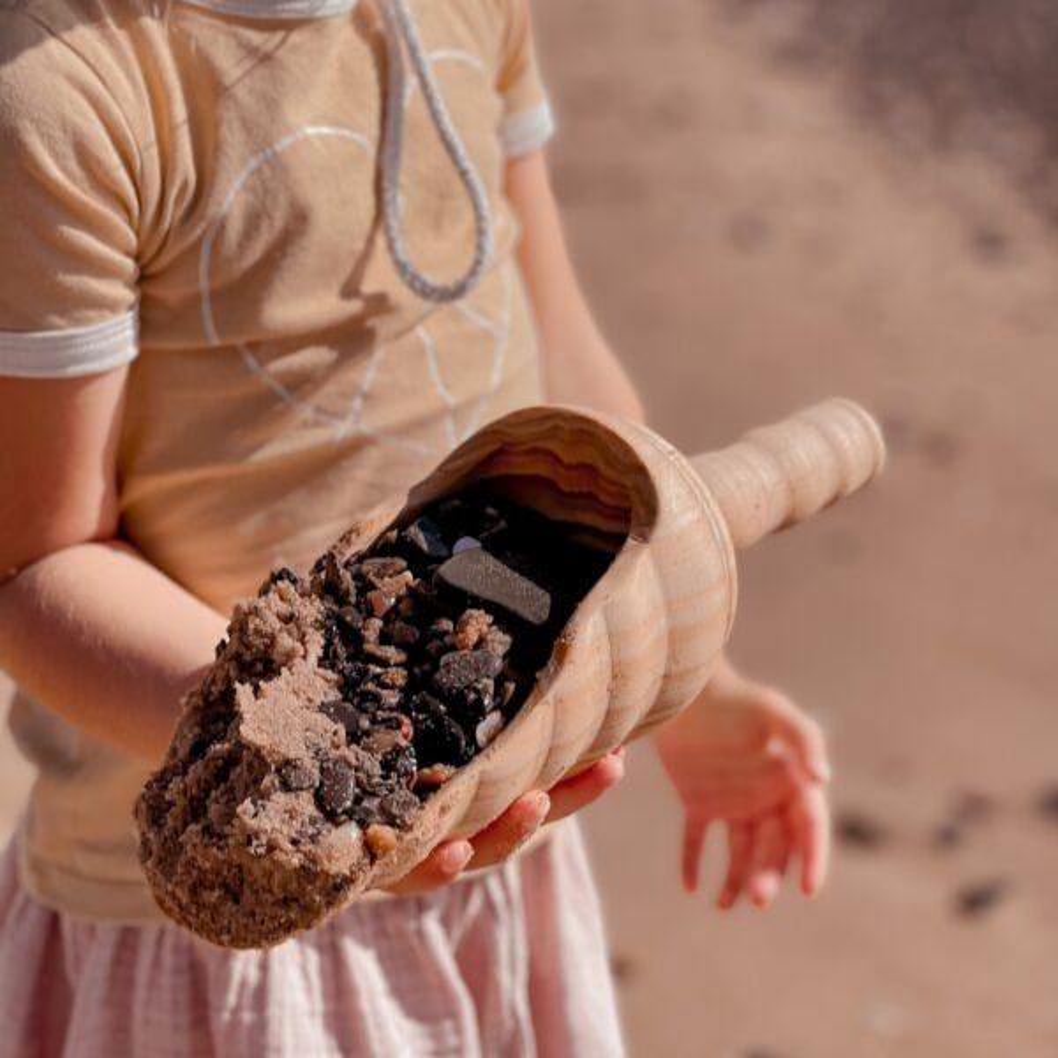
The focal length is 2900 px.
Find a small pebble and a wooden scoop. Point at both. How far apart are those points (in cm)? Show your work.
Small pebble: pixel (466, 669), depth ≈ 83.2 cm
Wooden scoop: pixel (642, 584), depth ≈ 84.2 cm
Gap in the image plane ≈ 5.6 cm
Depth gap = 84.2 - 83.2 = 1.0 cm
Distance = √(gap in the image plane² + depth gap²) = √(5.6² + 1.0²) = 5.7 cm
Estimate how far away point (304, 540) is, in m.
0.99
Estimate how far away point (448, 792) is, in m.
0.81
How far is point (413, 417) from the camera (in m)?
1.00
